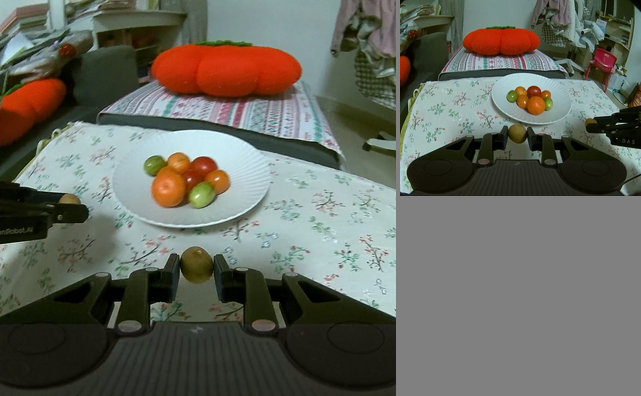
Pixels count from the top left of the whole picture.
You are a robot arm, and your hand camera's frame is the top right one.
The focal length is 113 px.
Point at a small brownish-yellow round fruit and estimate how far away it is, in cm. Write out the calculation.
Position in the image: (517, 133)
Edges: (517, 123), (517, 143)
Span in pixels = 143 - 123 = 20 px
Real span ≈ 2.7 cm
Distance = focal length × real span / span in pixels = 113 × 2.7 / 20 = 15.3 cm
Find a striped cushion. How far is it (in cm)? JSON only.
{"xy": [499, 62], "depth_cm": 41.3}
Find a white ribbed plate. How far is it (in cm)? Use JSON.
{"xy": [562, 93], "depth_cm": 31.2}
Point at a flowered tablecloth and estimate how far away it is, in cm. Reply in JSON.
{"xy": [449, 108], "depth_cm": 26.3}
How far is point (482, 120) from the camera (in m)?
0.25
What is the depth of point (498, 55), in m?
0.44
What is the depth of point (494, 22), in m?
1.42
